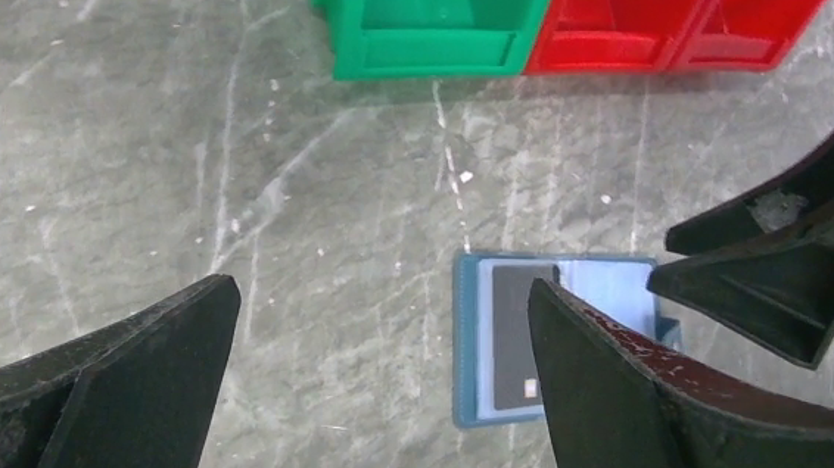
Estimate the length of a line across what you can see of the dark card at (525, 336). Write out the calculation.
Real size ≈ 8.6 cm
Edge pixels: (525, 265), (525, 406)
Size in the image = 406 − 265 = 141 px
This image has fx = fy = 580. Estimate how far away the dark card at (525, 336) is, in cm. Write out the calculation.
Distance = focal length × real size / size in the image = 580 × 8.6 / 141 = 35.4 cm
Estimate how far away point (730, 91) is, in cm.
47.0
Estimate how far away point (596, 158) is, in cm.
40.9
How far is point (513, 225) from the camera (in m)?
0.38
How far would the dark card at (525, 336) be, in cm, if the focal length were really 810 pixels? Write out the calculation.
Distance = focal length × real size / size in the image = 810 × 8.6 / 141 = 49.4 cm
